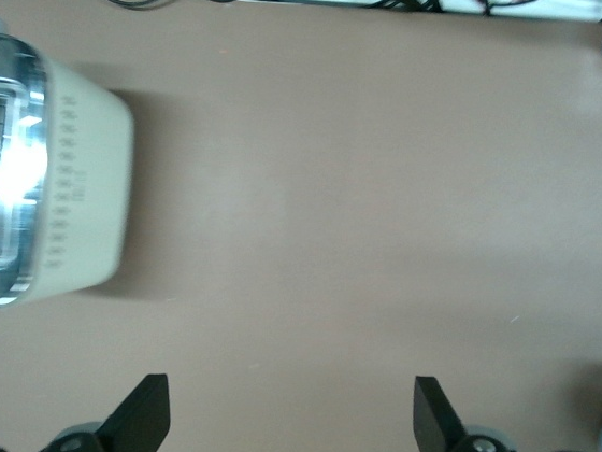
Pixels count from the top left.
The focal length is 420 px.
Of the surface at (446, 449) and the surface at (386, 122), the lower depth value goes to the surface at (446, 449).
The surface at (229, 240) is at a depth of 21.3 inches.
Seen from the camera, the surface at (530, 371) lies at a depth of 20.0 inches.
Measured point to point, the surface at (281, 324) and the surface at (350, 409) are 5.6 inches apart.
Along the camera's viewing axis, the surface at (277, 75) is 21.2 inches out.
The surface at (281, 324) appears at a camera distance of 21.0 inches.
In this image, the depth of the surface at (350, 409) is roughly 20.7 inches.
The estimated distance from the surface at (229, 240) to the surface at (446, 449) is 17.9 inches.
